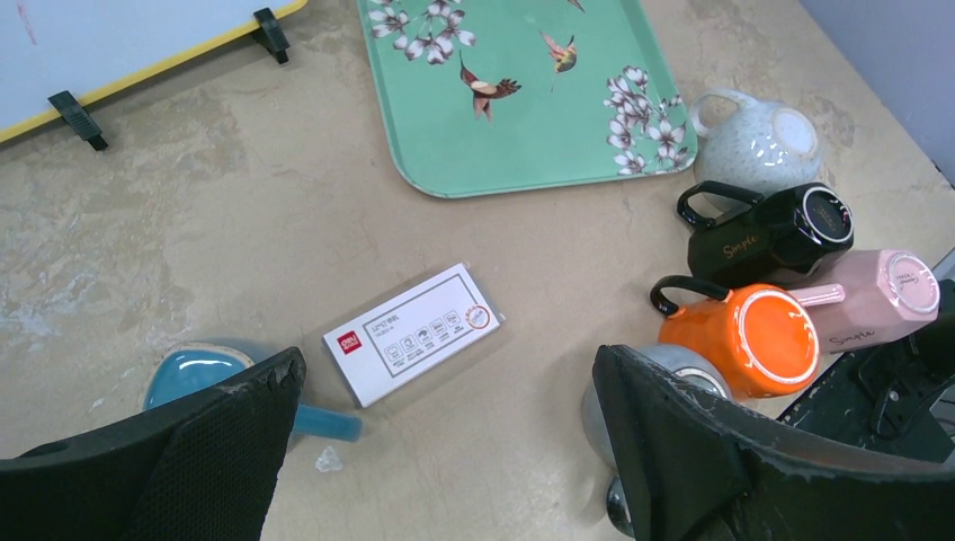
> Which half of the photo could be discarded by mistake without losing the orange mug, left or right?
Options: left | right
left
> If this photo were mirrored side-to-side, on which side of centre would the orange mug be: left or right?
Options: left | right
left
